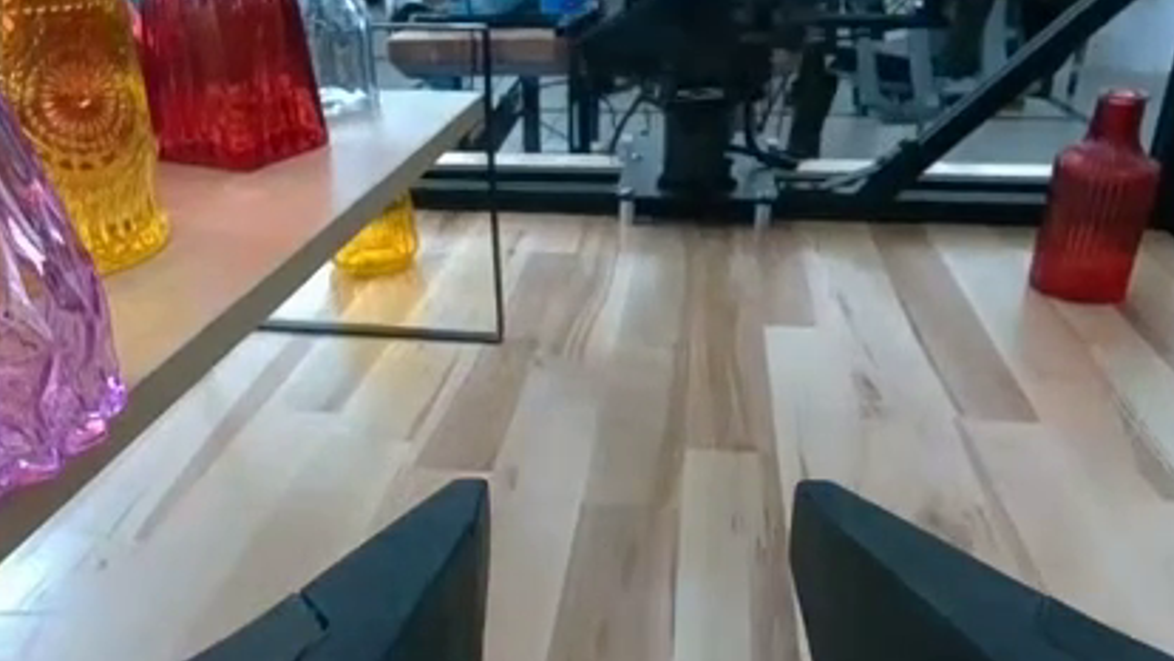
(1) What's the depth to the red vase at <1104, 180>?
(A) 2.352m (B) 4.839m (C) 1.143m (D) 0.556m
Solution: D
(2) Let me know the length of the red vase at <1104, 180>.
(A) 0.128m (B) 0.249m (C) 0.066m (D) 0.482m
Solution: A
